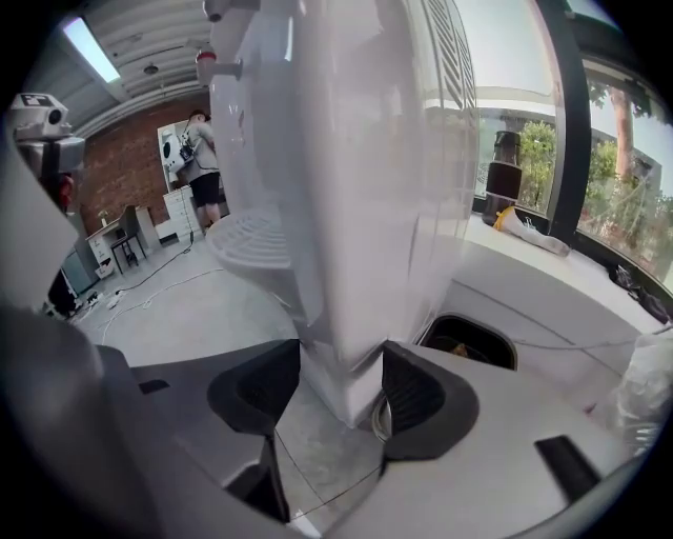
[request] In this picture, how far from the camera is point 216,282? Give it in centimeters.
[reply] 86.0 cm.
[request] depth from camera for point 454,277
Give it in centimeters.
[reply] 29.9 cm.
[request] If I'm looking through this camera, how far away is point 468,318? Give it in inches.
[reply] 11.8 in.
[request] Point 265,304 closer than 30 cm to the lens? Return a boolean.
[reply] False
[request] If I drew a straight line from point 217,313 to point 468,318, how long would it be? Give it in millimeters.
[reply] 951 mm.
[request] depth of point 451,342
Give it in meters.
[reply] 0.322 m.
